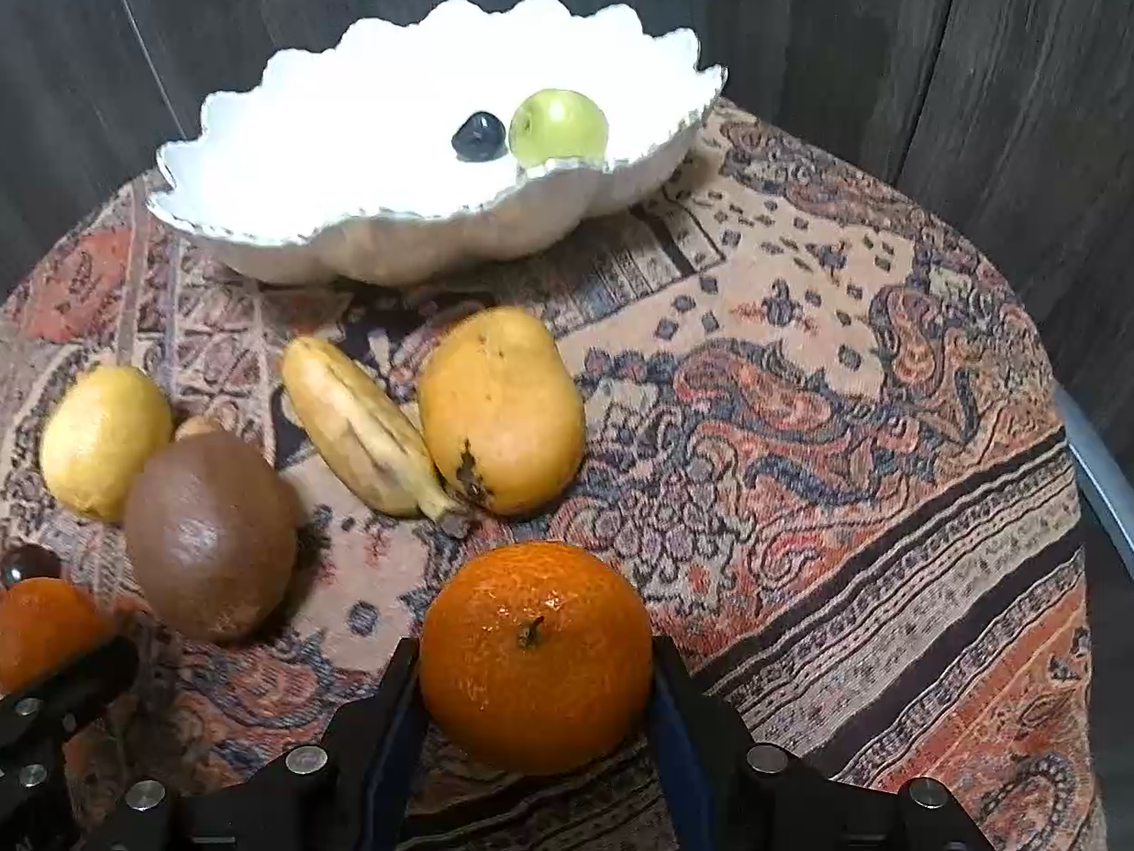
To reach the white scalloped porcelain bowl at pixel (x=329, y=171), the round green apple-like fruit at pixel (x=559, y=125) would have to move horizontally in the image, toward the left.
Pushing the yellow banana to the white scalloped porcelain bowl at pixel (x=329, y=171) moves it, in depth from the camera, farther
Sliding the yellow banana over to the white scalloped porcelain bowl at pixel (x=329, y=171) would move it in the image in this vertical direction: up.
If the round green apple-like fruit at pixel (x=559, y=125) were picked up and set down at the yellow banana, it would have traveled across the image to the left.
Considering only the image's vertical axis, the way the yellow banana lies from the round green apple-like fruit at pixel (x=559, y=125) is down.
